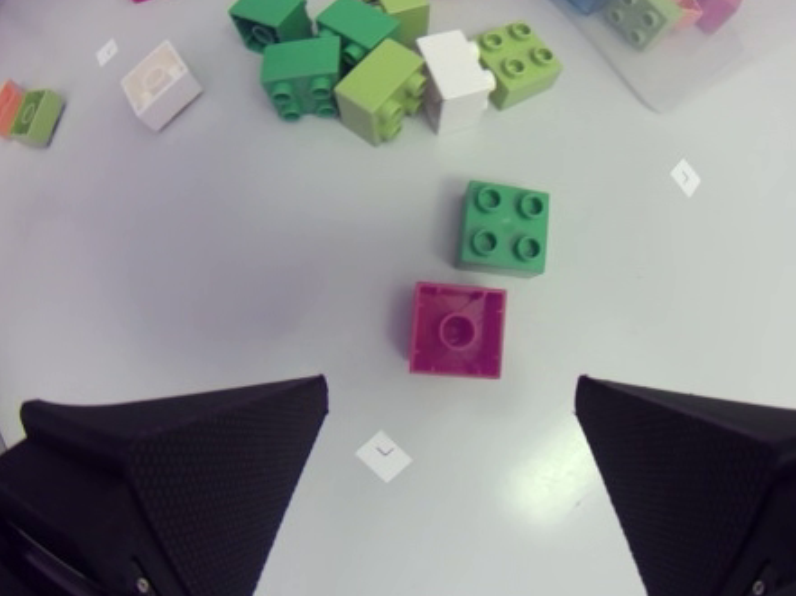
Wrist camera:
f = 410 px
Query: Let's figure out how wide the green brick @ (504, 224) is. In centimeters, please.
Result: 3.3cm
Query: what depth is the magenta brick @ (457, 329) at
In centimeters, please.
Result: 14.6cm
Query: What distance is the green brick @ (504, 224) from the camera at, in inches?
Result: 5.9in
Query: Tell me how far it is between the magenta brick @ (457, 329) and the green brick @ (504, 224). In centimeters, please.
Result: 4.2cm
